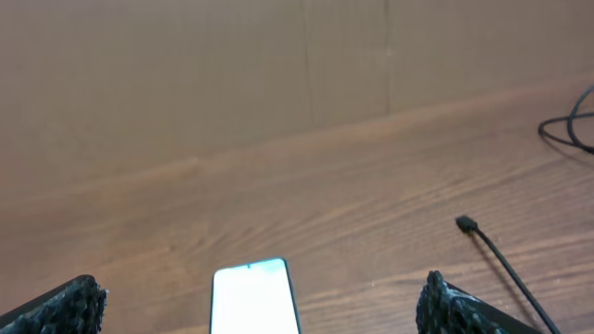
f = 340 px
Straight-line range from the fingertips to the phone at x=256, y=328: 20.1 centimetres.
